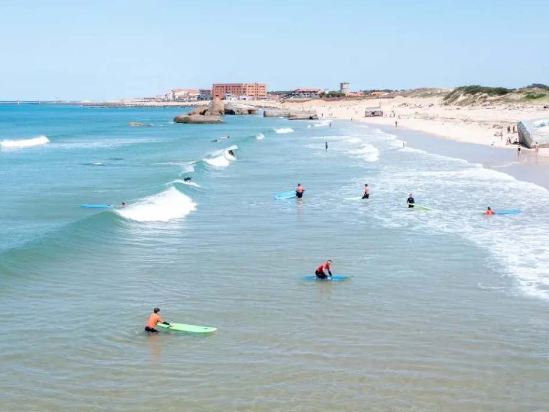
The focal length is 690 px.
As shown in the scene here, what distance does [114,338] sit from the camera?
14157 millimetres

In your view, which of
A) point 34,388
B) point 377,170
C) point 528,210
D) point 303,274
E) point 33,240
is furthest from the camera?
point 377,170

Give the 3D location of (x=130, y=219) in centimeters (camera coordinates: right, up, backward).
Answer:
(-564, -52, -2742)

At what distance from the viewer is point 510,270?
18827 mm

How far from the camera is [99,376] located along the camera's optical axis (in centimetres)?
1237

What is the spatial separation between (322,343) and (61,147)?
6002 cm

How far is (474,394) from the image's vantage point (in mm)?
11179

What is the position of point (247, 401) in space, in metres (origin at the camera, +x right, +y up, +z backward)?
(-0.43, -3.08, -11.13)

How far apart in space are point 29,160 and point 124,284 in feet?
129

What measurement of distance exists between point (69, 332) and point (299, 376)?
5237 mm

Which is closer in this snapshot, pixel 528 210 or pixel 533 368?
pixel 533 368

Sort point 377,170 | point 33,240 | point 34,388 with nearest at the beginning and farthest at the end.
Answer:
point 34,388
point 33,240
point 377,170

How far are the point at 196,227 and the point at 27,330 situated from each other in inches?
447

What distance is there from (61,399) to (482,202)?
2332cm

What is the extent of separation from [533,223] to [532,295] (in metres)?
9.87

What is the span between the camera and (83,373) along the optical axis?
1248cm

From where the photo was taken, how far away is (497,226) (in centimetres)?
2498

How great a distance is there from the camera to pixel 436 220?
26.4 metres

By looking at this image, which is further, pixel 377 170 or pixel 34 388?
pixel 377 170

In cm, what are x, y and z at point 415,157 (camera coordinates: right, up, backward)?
(1103, 382, -5370)

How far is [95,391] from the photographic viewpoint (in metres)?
11.7

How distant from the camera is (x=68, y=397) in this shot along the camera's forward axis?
37.8 ft
